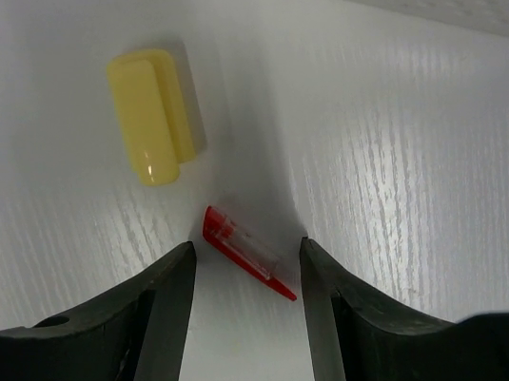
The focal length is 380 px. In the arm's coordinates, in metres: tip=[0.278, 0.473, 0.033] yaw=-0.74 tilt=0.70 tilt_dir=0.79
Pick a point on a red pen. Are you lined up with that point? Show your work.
Red pen: at (224, 234)
Spot straight below the gripper: (247, 247)
Error right in the image ≈ -0.009 m
Error up in the image ≈ 0.005 m
Image right, in the arm's axes = (cos(yaw), sin(yaw)) = (cos(-0.74), sin(-0.74)) = (0.738, -0.674)
Image up, in the arm's axes = (-sin(yaw), cos(yaw)) = (0.674, 0.738)
Move = error right · image right + error up · image up = -0.009 · (0.738, -0.674) + 0.005 · (0.674, 0.738) = (-0.003, 0.010) m
Target = tip + move = (0.278, 0.473) + (-0.003, 0.010) = (0.275, 0.483) m
Distance to move = √((-0.003)² + 0.010²) = 0.010 m
Lined up (within 0.02 m)? 0.010 < 0.02, so yes
